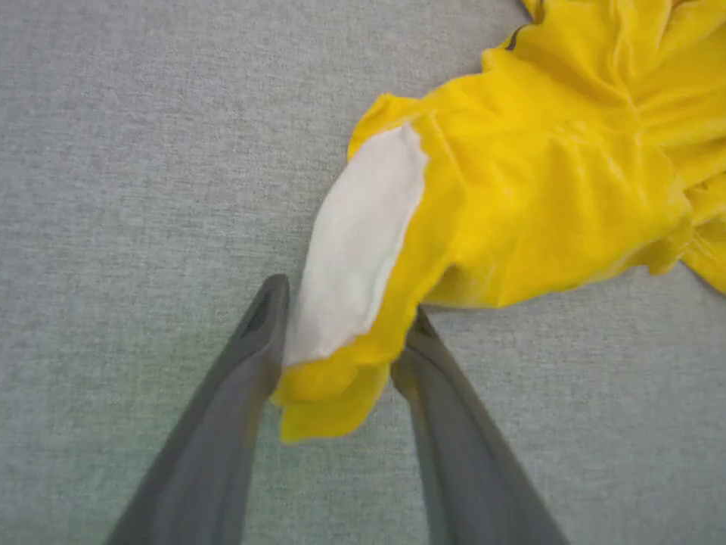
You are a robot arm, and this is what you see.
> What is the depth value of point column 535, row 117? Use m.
Roughly 0.123 metres from the viewpoint.
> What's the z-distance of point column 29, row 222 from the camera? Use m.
Depth: 0.100 metres.
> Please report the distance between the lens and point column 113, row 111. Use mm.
116 millimetres or so.
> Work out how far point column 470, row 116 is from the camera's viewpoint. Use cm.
11.9 centimetres, roughly.
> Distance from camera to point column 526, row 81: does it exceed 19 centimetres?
No.
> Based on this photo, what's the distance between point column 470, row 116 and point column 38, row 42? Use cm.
Roughly 15.6 centimetres in a straight line.
